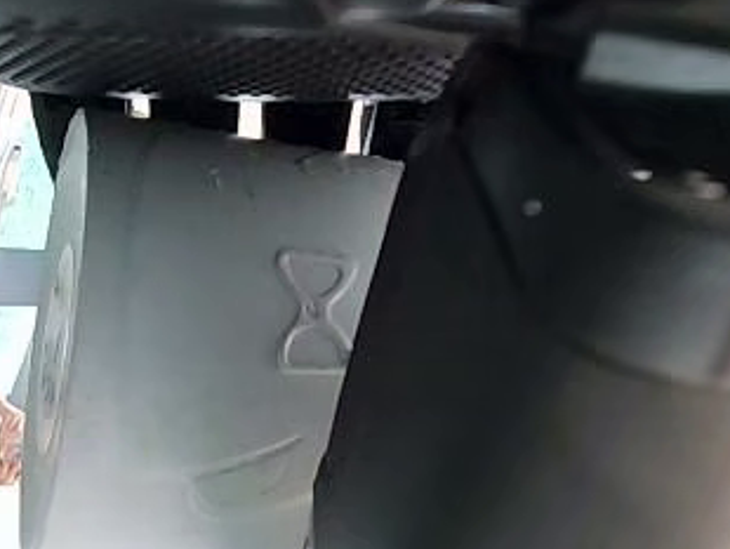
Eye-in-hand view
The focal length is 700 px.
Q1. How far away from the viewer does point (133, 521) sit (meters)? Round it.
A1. I'd say 0.08m.

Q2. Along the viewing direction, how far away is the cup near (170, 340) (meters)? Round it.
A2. It's about 0.08m away.

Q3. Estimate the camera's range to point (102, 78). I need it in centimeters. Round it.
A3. The depth is 8cm.

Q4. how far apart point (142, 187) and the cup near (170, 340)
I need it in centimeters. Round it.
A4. My estimate is 2cm.

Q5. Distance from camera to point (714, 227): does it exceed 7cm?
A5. no

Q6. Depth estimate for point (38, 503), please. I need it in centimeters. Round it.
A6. The camera is 8cm from point (38, 503).

